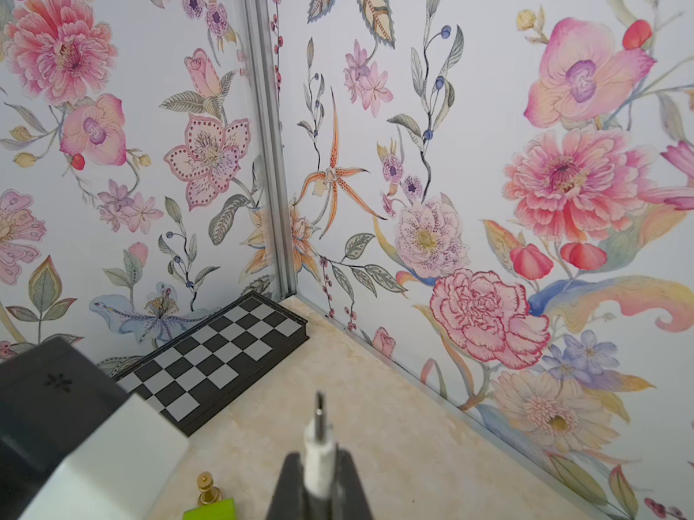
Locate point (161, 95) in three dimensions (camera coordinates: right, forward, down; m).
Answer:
(-0.291, 0.579, -0.238)

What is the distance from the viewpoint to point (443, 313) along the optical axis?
573 millimetres

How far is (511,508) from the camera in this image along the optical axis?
471 mm

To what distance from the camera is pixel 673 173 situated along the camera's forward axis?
34.1 cm

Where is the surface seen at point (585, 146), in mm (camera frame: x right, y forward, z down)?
(219, 378, -98)

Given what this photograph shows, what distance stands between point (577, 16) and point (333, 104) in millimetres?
331

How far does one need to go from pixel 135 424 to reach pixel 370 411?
1.736ft

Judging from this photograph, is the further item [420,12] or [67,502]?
[420,12]

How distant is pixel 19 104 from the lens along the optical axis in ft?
1.521

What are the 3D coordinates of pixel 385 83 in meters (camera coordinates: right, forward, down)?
(0.048, 0.515, -0.217)

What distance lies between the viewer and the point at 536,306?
465 millimetres

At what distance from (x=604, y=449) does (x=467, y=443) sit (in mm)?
152

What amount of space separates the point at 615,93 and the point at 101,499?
0.428 meters

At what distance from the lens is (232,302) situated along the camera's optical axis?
75.3 cm

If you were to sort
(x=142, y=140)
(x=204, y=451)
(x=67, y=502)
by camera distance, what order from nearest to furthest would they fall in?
(x=67, y=502) < (x=204, y=451) < (x=142, y=140)

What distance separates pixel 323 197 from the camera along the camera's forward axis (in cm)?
68.8

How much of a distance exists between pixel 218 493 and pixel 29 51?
0.567 metres

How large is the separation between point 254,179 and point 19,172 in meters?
0.370

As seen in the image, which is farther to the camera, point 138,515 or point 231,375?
point 231,375

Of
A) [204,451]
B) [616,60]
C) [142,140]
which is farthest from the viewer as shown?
[142,140]

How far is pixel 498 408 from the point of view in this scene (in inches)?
21.90

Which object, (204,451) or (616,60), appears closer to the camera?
(616,60)

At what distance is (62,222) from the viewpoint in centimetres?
54.0
